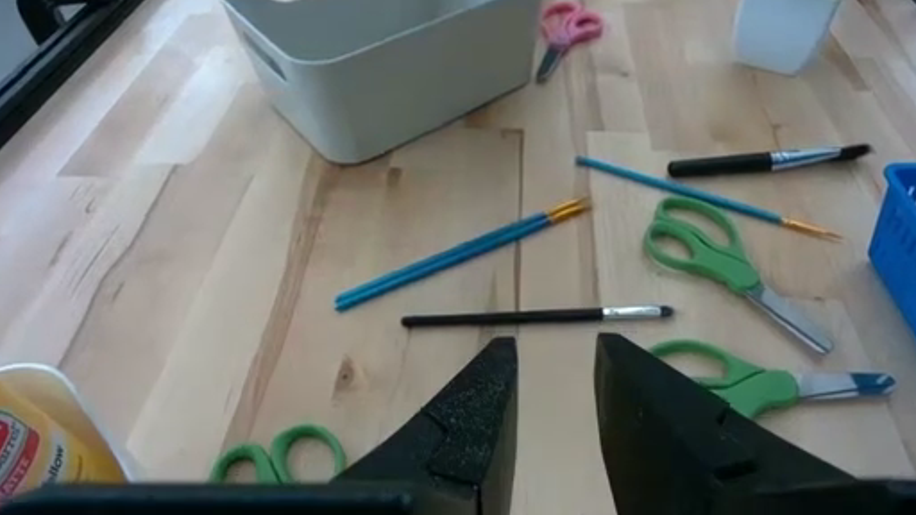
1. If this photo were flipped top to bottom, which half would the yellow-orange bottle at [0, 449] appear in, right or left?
left
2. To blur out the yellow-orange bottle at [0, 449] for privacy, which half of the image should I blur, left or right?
left
